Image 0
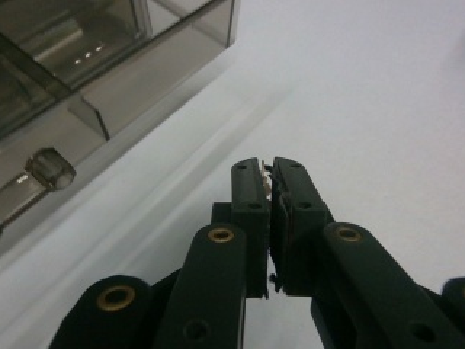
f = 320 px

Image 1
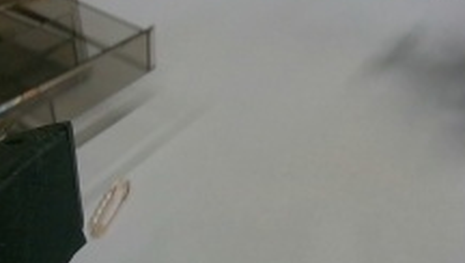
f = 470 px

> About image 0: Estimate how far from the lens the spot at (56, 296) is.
4.9 inches
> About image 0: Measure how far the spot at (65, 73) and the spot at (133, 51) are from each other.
3.3 inches
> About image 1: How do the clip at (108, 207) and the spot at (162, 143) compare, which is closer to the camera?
the clip at (108, 207)
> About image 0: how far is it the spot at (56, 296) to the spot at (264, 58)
6.6 inches
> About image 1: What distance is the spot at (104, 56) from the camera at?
10.1 inches
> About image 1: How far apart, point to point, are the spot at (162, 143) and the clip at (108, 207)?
2.3 inches
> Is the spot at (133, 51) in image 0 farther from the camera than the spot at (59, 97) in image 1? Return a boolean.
false
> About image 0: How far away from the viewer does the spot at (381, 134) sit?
6.9 inches
